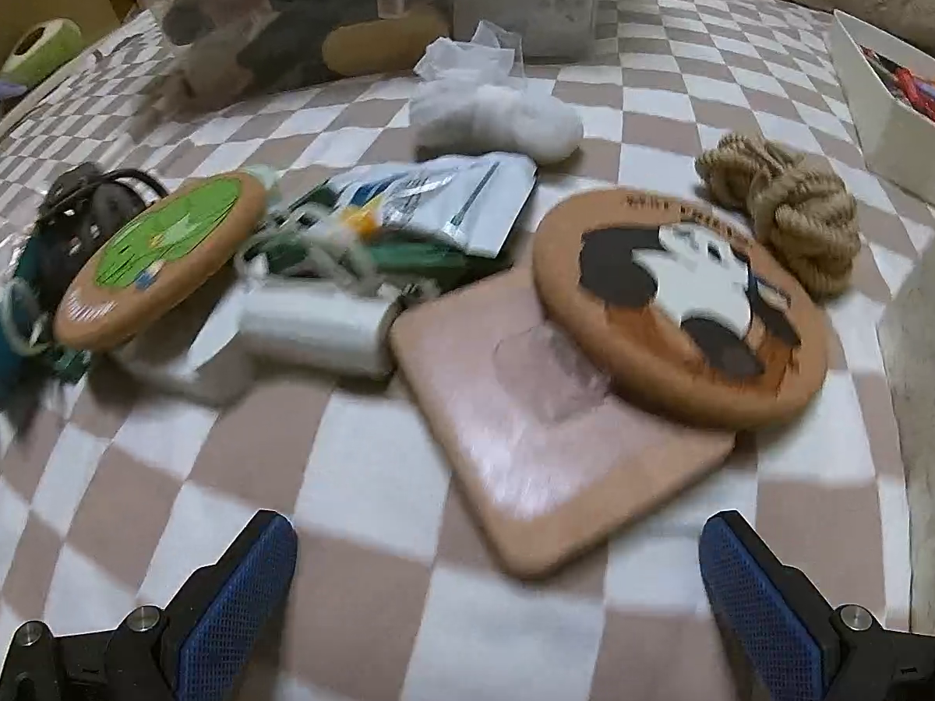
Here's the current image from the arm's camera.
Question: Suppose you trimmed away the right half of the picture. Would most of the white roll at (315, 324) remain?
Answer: Yes

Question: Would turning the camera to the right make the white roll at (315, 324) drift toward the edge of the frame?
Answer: Yes

